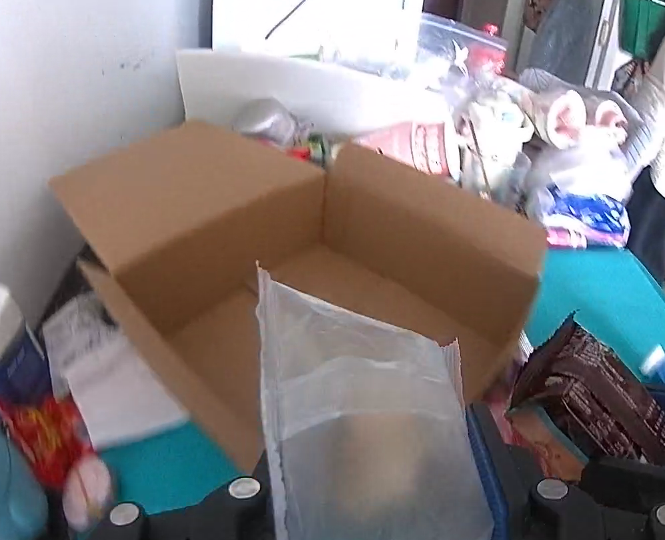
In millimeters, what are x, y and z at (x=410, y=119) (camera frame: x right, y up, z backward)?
(105, 217, -551)

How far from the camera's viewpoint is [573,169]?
476 mm

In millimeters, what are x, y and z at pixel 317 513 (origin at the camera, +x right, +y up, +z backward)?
(-4, -46, -68)

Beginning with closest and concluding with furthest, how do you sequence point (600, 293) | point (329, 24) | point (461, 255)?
1. point (461, 255)
2. point (600, 293)
3. point (329, 24)

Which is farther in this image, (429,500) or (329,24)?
(329,24)

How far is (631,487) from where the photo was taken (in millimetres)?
84

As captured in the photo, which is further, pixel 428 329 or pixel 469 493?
pixel 428 329

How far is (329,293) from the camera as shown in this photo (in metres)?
0.391

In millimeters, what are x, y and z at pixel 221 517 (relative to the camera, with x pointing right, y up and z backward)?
(-23, -47, -67)

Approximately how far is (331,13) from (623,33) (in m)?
1.488

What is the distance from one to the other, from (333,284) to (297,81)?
283 mm

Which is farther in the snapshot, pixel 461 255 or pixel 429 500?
pixel 461 255

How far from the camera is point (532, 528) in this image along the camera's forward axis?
0.201 feet

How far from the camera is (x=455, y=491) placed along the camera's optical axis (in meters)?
0.080

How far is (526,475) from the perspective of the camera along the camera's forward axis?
0.247ft

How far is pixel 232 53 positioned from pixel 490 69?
15.76 inches

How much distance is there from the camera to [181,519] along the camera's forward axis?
0.071 metres

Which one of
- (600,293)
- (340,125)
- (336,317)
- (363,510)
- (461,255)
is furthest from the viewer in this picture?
(340,125)

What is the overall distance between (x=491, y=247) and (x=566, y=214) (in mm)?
265

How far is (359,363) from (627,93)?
2.141 metres

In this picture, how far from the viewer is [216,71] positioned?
46.5 centimetres

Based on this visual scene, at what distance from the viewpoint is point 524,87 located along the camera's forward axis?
554 millimetres
